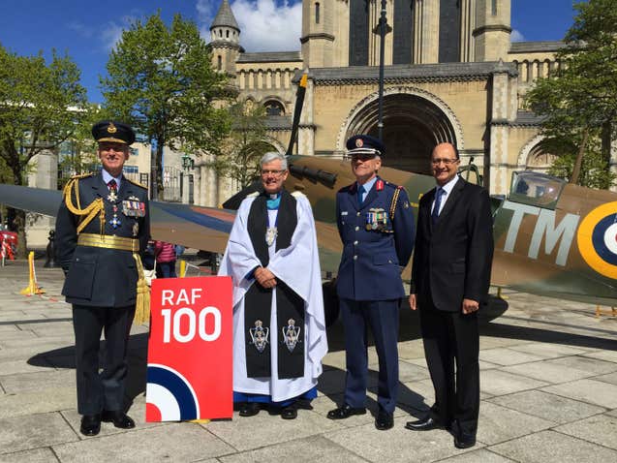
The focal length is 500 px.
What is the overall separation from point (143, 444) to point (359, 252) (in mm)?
2288

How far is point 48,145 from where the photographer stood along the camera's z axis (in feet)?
83.5

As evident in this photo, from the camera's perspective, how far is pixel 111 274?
4040 mm

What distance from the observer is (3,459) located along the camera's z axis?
3.38 meters

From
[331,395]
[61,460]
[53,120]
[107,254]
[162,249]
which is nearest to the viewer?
[61,460]

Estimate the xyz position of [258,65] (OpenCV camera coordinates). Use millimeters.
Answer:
(-5107, -16828, 50756)

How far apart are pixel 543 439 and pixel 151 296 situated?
11.1 feet

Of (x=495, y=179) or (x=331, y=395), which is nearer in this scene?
(x=331, y=395)

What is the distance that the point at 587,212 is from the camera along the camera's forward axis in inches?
295

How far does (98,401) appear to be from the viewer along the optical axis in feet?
13.2

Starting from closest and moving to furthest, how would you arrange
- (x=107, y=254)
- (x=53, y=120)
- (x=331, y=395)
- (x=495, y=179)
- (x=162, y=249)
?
(x=107, y=254) → (x=331, y=395) → (x=162, y=249) → (x=53, y=120) → (x=495, y=179)

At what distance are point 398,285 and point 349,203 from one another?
0.86 meters

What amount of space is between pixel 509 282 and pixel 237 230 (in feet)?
16.4

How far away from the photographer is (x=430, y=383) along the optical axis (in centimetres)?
553

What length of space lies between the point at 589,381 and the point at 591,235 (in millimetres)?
2501

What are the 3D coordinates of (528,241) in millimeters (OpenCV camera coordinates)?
(3403, 158, 7751)

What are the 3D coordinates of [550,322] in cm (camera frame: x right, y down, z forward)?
(485, 182, 1003)

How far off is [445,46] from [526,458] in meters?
49.9

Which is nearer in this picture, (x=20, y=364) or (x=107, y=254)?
(x=107, y=254)

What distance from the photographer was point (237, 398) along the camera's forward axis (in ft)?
14.6

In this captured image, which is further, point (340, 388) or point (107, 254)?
point (340, 388)

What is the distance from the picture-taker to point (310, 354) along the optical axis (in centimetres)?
453

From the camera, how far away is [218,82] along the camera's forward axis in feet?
87.6
